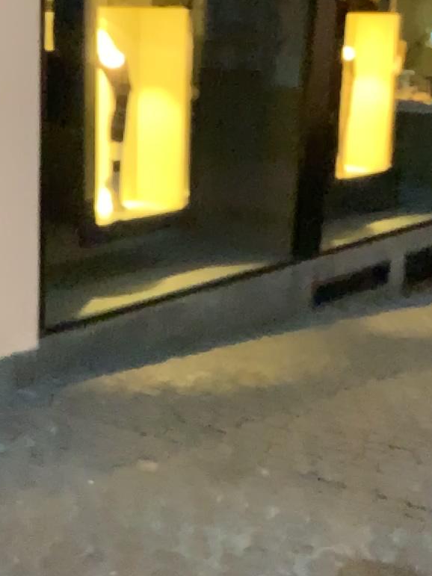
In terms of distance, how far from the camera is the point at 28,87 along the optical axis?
4.54 meters

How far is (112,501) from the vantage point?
374cm

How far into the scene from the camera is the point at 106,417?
14.9 ft

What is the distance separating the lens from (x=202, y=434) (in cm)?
447

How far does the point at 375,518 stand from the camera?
12.5 feet

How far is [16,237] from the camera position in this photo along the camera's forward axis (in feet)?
15.3
